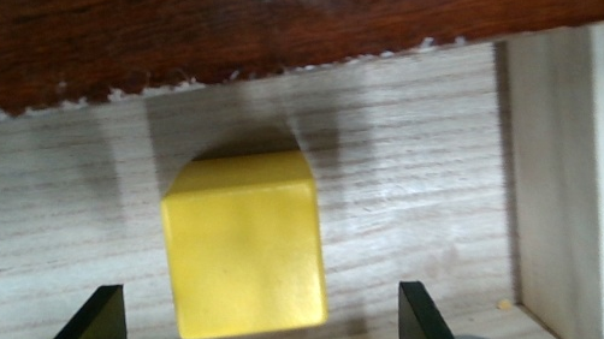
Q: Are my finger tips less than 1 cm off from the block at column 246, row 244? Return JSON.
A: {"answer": false}
